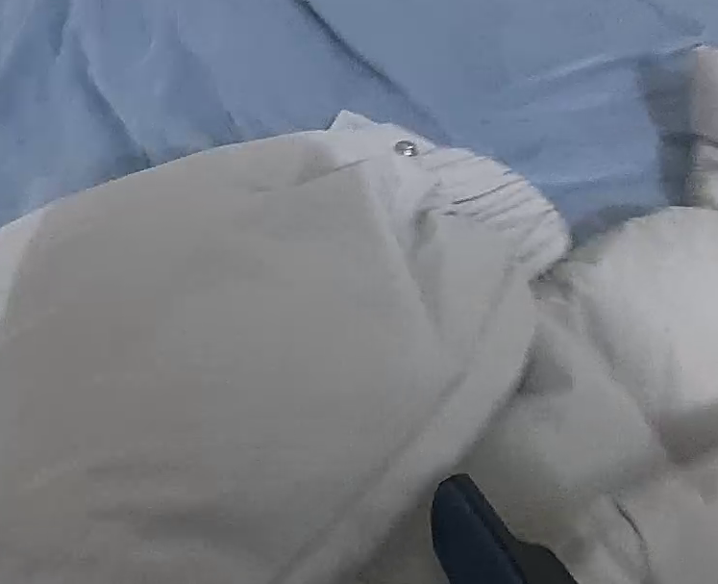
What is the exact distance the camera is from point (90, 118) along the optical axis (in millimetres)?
306

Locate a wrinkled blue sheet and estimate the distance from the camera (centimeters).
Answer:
(107, 48), 34.1 centimeters

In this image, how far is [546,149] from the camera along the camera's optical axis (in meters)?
0.281

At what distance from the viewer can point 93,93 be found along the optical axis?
0.317 metres

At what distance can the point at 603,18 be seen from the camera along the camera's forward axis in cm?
33.6

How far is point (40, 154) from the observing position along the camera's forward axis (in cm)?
29.4

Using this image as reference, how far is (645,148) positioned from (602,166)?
34mm

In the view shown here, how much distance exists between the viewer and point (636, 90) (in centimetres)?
30.3

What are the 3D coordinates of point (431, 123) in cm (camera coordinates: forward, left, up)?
(29.1, -3.9, 8.3)

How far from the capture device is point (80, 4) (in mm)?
376

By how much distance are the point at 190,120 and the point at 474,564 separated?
0.879 ft

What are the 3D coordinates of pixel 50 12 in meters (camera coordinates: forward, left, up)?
(0.377, 0.221, 0.222)

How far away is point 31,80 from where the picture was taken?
1.091 ft

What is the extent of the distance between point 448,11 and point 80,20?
0.832 ft

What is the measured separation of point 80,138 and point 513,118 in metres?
0.233
